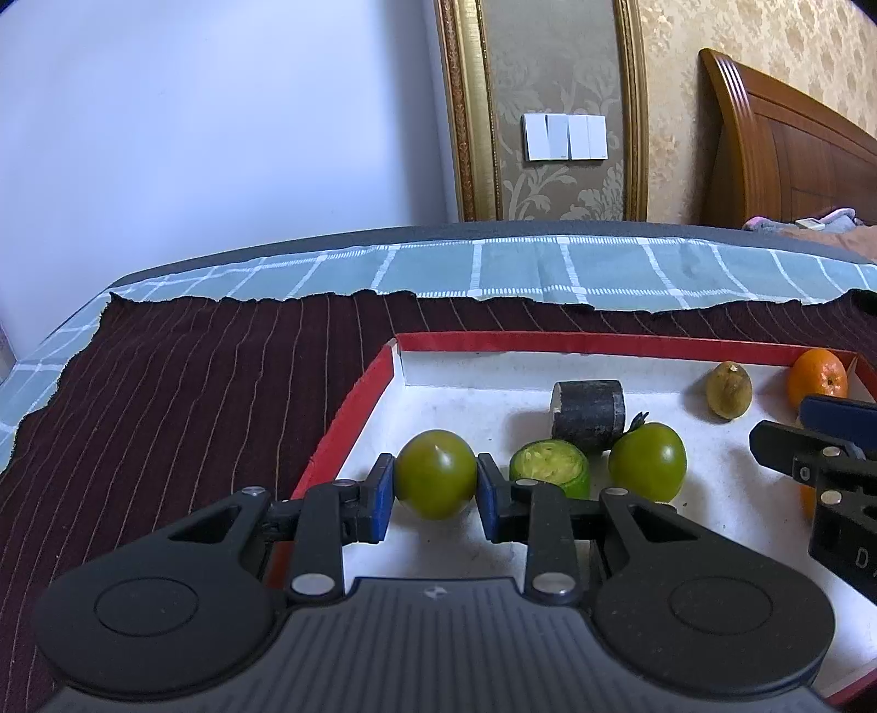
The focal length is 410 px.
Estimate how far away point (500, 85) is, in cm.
58.5
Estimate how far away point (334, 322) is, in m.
0.31
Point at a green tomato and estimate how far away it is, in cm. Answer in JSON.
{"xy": [433, 471], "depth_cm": 13.4}
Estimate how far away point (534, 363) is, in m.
0.21
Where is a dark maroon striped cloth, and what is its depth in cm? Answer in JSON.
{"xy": [187, 402], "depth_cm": 25.2}
